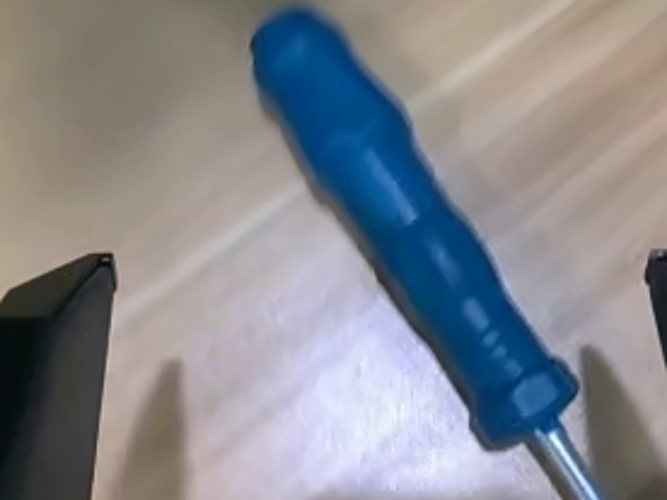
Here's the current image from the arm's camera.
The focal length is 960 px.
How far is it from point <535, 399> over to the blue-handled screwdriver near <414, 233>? Roughly 1.4 inches.
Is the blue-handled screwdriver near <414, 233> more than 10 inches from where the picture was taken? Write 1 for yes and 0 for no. 0
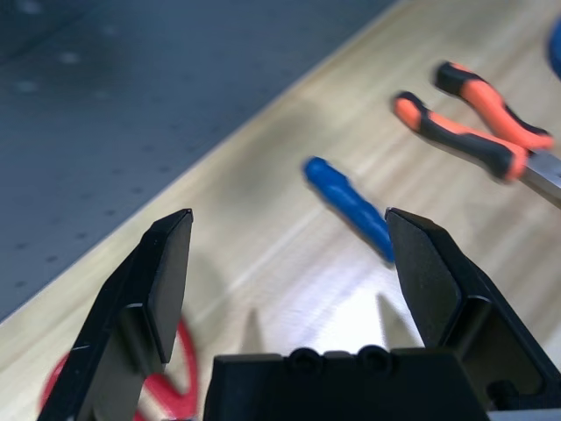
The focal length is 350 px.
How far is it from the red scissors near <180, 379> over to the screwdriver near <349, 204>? Roughly 5.8 inches.
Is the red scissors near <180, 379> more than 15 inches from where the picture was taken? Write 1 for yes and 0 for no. 0
